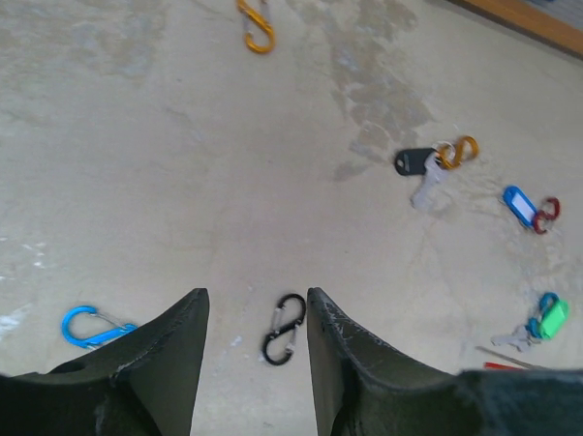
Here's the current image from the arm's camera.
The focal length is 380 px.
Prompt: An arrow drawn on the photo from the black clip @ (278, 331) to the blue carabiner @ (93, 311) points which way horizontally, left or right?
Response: Left

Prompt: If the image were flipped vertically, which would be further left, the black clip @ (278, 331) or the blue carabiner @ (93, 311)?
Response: The blue carabiner

